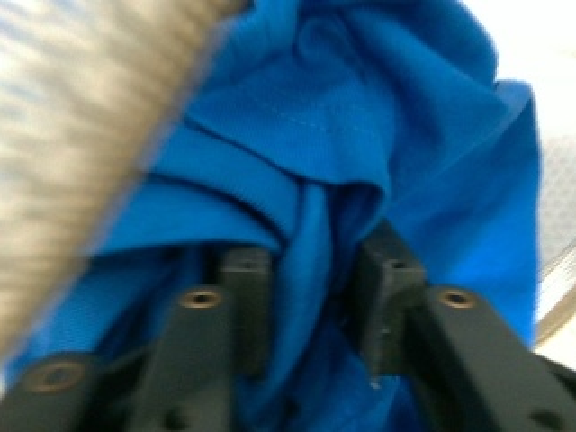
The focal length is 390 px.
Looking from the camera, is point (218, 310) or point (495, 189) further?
point (495, 189)

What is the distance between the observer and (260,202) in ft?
0.268

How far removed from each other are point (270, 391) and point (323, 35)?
0.083 metres

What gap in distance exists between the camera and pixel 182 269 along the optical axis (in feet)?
0.285

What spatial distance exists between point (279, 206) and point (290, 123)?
0.020 m

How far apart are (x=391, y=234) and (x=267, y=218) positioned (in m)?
0.027

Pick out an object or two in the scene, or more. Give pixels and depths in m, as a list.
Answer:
- blue cloth (351,135): 0.088 m

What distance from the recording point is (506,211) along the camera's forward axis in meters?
0.104

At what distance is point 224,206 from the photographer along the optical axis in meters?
0.081

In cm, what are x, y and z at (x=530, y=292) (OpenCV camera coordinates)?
(5.9, 1.9, 9.9)

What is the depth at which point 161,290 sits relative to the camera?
3.42 inches

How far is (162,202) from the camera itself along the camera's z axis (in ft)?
0.259

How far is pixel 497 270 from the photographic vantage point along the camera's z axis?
100mm

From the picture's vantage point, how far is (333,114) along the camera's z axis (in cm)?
9.1

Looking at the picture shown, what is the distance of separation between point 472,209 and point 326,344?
0.053 metres

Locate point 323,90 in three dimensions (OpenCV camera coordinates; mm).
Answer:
(8, -29, 92)
